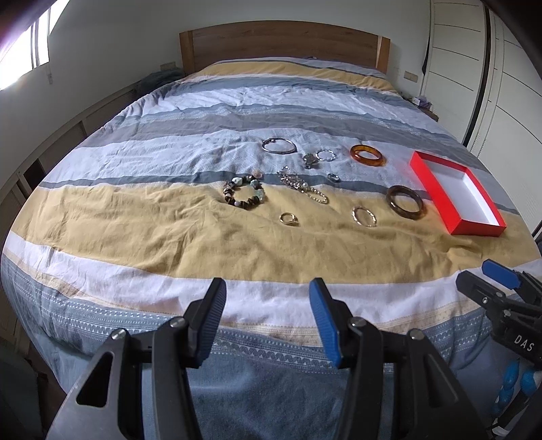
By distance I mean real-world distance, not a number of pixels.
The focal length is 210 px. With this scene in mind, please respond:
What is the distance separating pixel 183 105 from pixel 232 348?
84.2cm

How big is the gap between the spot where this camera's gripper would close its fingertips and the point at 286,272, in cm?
9.2

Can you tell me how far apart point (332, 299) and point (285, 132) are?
0.42m

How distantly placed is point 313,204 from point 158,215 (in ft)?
0.74

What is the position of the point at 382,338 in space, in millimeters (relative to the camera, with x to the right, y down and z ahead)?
(45, 43, 64)

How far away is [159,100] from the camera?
2.657ft

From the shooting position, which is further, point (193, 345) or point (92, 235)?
point (92, 235)

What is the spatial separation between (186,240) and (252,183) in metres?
0.13

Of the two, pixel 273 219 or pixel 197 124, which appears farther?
pixel 197 124

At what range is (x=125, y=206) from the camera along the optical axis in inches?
11.38

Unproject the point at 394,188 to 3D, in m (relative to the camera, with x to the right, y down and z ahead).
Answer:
(0.223, -0.071, 0.315)

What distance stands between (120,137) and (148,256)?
53.1cm

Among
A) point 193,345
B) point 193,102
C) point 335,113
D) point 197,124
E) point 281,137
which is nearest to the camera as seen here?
point 193,345

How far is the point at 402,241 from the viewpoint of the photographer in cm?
24.2

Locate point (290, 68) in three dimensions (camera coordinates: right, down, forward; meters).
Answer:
(0.148, -1.083, 1.103)

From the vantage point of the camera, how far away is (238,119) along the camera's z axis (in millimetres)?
514

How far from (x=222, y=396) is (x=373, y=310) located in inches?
6.58

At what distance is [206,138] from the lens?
1.425 ft

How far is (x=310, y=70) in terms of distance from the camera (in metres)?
1.11

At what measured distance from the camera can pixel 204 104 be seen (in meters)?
0.65

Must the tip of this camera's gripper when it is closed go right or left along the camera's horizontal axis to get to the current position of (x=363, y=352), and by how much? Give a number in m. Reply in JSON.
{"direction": "right", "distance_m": 0.033}

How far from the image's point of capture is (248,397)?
0.369 feet

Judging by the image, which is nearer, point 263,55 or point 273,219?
point 273,219

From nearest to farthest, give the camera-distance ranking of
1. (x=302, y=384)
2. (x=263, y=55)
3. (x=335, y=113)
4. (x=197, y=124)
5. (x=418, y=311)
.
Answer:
(x=302, y=384) < (x=418, y=311) < (x=197, y=124) < (x=335, y=113) < (x=263, y=55)

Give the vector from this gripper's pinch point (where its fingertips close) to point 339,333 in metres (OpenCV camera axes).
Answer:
(0.028, 0.006, -0.060)

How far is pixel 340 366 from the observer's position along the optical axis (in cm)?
6.2

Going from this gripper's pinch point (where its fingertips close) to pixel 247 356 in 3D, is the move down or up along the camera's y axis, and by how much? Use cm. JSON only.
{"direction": "down", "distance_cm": 7.1}
